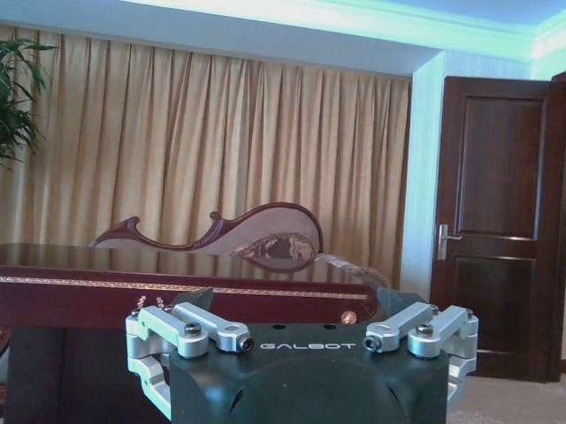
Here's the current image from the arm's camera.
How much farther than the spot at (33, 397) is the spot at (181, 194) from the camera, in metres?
1.77 metres.
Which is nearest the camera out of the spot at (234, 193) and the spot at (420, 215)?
The spot at (420, 215).
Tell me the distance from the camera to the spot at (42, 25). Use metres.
2.71 metres.
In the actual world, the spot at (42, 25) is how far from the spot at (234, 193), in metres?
2.00 metres.
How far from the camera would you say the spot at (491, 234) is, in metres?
2.32 metres.
